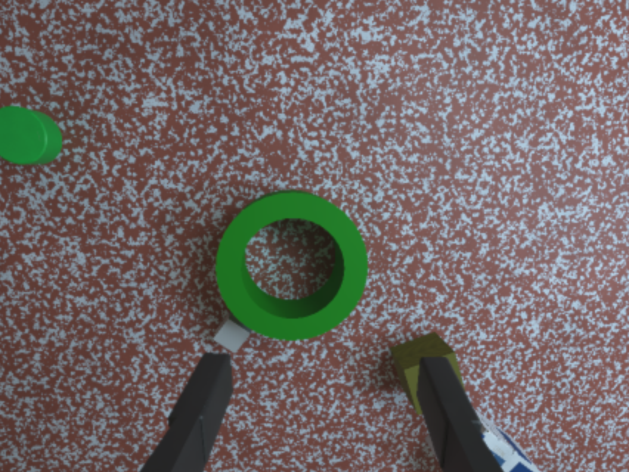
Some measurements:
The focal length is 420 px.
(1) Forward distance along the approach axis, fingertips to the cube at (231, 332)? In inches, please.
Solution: 7.3 in ahead.
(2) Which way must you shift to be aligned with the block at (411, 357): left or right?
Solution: I'm going with right.
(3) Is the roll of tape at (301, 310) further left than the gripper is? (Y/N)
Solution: Y.
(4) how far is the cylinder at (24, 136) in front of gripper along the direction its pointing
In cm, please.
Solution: 18.0 cm forward.
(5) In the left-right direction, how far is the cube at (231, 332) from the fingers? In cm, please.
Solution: It comes to 7.8 cm to the left.
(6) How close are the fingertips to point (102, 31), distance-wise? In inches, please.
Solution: 12.1 in.
